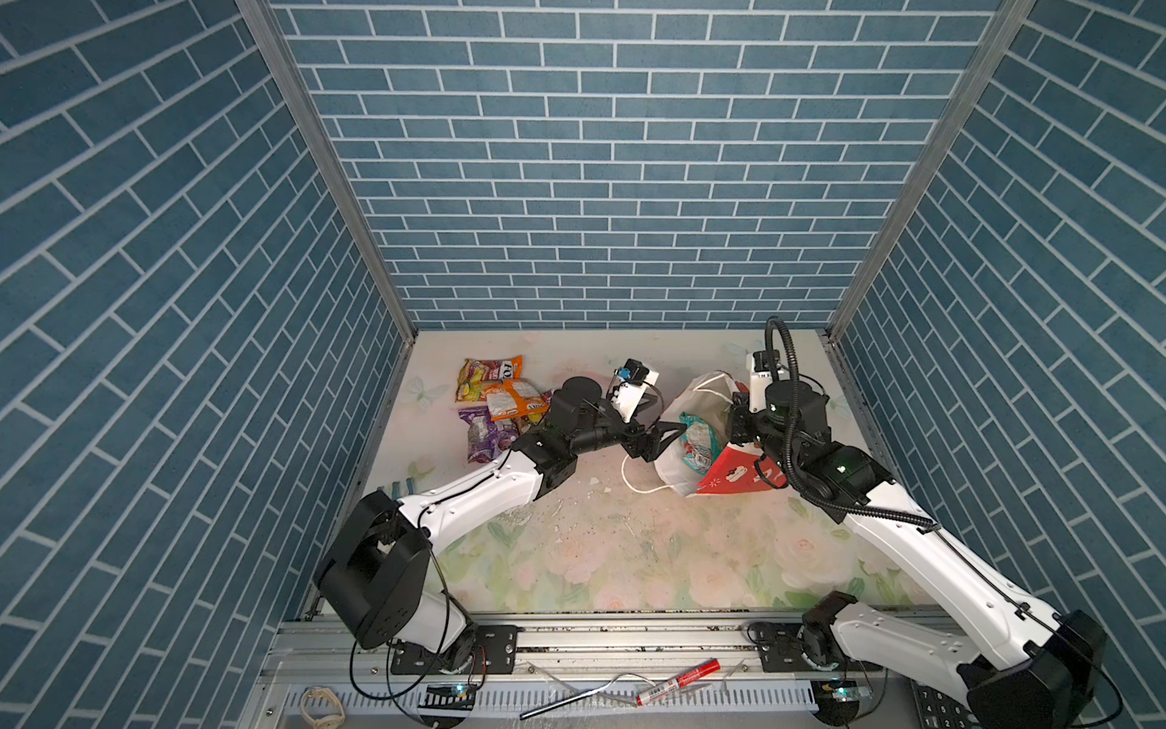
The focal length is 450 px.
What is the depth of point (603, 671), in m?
0.742
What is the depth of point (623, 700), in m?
0.710
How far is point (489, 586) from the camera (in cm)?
82.4
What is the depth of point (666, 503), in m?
0.929
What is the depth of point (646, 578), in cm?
83.6
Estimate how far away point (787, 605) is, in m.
0.801
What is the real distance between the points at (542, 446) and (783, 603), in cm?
54.1
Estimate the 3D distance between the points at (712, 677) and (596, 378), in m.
0.668
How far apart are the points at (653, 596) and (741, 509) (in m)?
0.253
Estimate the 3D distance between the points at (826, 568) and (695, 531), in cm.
25.0
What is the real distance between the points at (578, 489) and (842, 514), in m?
0.551
